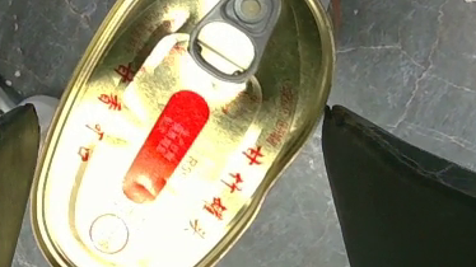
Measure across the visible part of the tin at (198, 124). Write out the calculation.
Real size ≈ 7.1 cm
Opposite edges: (87, 50), (277, 176)
Size in the image = sqrt((277 - 87)^2 + (176 - 50)^2) = 228 px
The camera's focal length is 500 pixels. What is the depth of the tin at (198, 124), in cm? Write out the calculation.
Distance from the camera = focal length * real size / size in the image = 500 * 7.1 / 228 = 15.6 cm
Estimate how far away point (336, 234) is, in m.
0.201
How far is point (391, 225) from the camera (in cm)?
10.2
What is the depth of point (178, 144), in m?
0.160
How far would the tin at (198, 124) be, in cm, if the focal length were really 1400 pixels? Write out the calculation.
Distance from the camera = focal length * real size / size in the image = 1400 * 7.1 / 228 = 43.6 cm
